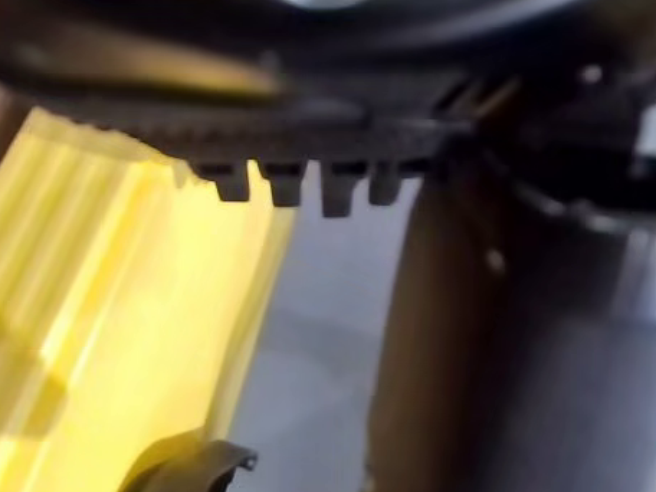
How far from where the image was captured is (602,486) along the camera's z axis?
0.051 m

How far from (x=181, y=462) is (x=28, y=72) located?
0.247m

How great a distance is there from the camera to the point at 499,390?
2.02 inches

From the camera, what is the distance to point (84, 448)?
15.7 cm

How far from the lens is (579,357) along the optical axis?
4.8 centimetres

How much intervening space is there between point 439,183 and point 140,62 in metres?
0.039

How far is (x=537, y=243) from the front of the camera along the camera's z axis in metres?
0.047

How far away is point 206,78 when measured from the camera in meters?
0.046

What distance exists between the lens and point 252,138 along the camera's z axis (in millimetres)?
61

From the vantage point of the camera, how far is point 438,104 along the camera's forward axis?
0.170 feet

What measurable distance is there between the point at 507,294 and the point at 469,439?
0.064ft

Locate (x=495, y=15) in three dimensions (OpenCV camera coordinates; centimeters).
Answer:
(1.6, -2.2, 4.3)

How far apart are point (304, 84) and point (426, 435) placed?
4.8cm

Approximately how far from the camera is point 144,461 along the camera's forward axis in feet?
0.749

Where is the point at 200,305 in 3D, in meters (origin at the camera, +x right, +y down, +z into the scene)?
(-0.079, 0.037, 0.261)

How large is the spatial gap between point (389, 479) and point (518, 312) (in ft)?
0.118

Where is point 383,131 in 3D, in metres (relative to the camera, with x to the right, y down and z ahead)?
(0.007, -0.015, 0.058)

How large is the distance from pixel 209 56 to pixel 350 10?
1.5cm
